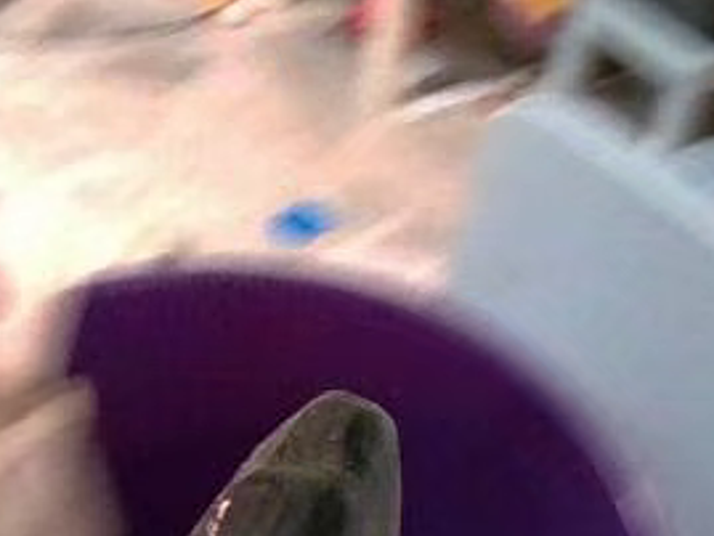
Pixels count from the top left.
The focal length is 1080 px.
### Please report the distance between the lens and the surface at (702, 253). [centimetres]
It's roughly 43cm from the lens.

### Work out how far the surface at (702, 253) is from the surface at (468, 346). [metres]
~0.10m

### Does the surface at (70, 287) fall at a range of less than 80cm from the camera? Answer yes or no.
Yes

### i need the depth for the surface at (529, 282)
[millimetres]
I'd estimate 513mm.

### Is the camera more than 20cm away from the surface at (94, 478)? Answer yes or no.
Yes

